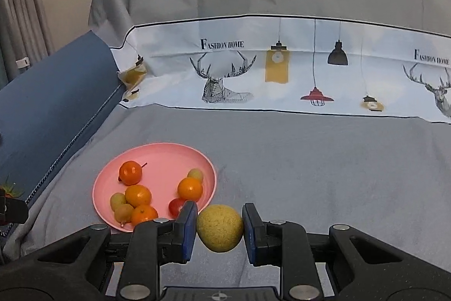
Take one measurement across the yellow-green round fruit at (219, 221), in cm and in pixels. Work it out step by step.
True span: about 2.2 cm
Edge pixels: (219, 204), (219, 252)
Span in pixels = 252 - 204 = 48 px
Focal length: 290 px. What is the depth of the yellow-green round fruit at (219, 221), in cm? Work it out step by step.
Distance = focal length * true span / span in pixels = 290 * 2.2 / 48 = 13.3 cm
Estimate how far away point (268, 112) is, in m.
0.63
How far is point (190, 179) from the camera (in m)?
0.43
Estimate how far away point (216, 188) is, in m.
0.46
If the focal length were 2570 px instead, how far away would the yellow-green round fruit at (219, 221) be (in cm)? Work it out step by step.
Distance = focal length * true span / span in pixels = 2570 * 2.2 / 48 = 117.8 cm
